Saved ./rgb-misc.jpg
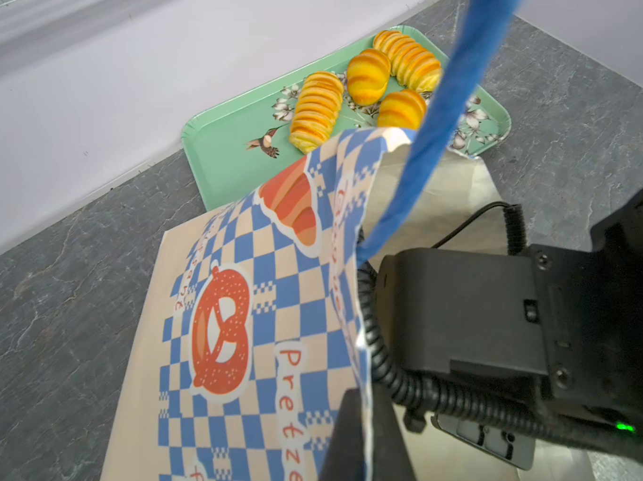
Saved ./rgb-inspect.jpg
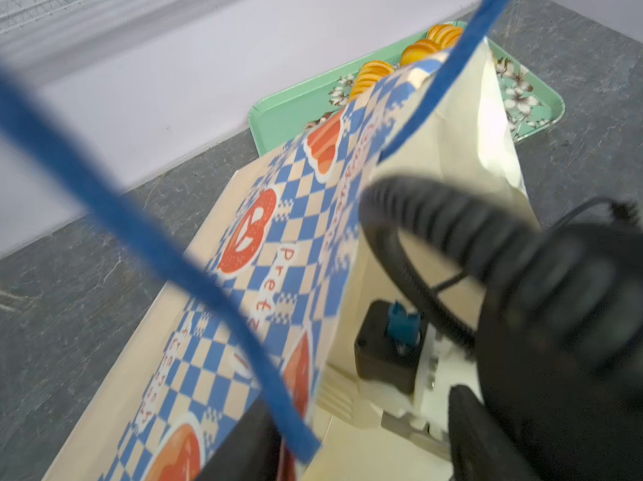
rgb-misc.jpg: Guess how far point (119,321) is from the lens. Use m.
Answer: 0.437 meters
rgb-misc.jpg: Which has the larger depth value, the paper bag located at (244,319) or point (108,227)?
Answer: point (108,227)
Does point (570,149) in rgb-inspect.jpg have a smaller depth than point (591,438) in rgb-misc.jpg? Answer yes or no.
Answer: no
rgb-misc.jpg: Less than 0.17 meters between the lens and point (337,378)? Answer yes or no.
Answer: yes
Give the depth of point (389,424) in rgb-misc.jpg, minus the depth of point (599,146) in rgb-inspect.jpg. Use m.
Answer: -0.326 meters
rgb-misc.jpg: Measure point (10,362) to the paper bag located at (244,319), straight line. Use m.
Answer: 0.441 meters
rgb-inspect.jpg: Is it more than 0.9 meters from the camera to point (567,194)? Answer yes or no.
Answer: no
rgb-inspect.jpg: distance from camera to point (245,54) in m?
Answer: 0.535 meters
